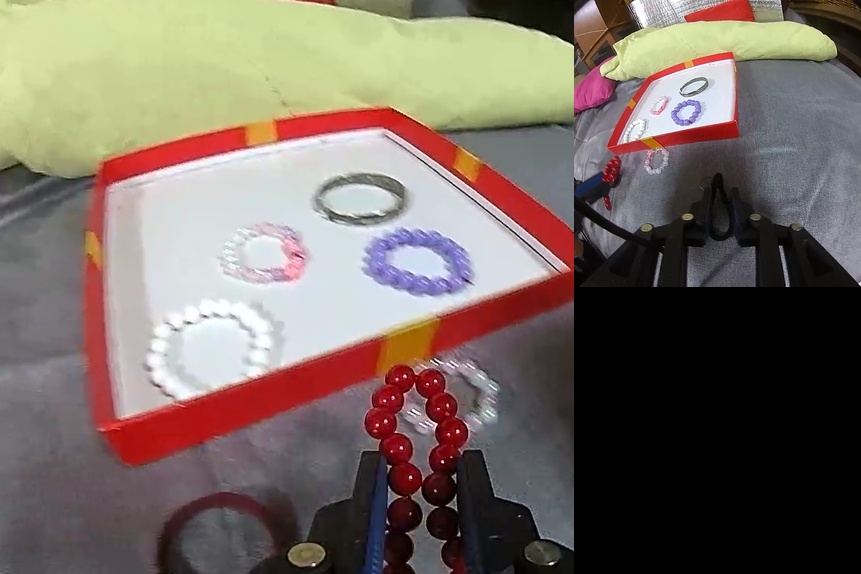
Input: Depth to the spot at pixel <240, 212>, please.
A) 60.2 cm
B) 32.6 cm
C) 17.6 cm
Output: B) 32.6 cm
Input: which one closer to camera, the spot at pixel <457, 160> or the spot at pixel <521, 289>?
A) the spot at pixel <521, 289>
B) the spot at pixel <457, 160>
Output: A) the spot at pixel <521, 289>
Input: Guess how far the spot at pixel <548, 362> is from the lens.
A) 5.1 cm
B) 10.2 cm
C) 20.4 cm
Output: C) 20.4 cm
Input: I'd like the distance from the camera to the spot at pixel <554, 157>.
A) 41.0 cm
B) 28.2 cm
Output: A) 41.0 cm
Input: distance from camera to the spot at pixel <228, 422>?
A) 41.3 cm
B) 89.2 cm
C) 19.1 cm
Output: C) 19.1 cm
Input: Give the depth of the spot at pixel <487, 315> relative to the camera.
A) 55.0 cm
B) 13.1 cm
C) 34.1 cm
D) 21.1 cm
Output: D) 21.1 cm
